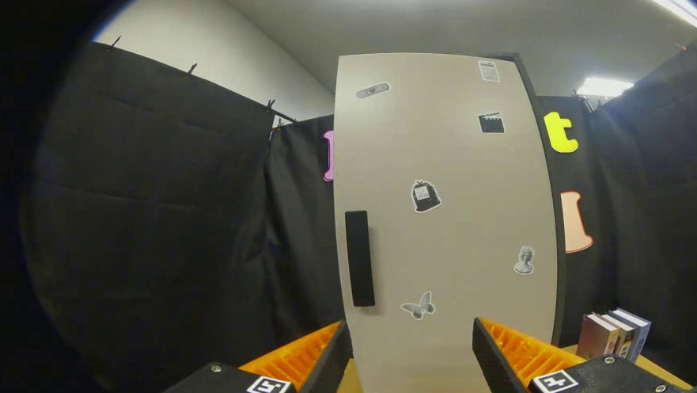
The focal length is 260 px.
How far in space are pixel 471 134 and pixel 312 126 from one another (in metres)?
1.126

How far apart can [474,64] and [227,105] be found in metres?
1.137

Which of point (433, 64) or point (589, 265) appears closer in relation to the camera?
point (433, 64)

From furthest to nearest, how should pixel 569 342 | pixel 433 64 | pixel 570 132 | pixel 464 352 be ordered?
pixel 570 132, pixel 569 342, pixel 433 64, pixel 464 352

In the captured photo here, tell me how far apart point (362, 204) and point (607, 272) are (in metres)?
1.160

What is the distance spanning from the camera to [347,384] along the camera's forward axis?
59.5cm

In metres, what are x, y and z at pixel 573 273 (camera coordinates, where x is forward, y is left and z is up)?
(0.734, -0.918, -0.368)

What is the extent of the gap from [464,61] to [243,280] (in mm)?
1120

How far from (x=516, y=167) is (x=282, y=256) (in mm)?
1007

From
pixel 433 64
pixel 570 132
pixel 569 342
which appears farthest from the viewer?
pixel 570 132

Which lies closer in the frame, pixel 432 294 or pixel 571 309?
pixel 432 294

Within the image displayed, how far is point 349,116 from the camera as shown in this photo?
407 millimetres

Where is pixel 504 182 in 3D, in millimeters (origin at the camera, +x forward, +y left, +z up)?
(344, -235, 28)

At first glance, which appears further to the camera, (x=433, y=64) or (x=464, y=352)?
(x=433, y=64)

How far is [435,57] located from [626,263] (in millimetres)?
1150

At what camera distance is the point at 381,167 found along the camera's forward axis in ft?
1.246

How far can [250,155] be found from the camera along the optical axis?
1.247 metres

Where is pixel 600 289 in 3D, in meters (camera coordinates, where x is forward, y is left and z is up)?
(0.637, -1.041, -0.453)

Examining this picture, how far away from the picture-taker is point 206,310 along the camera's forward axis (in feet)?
2.574

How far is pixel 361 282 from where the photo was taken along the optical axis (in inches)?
13.26

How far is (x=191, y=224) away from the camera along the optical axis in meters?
0.864

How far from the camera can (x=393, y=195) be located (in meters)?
0.368

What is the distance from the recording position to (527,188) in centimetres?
33.6
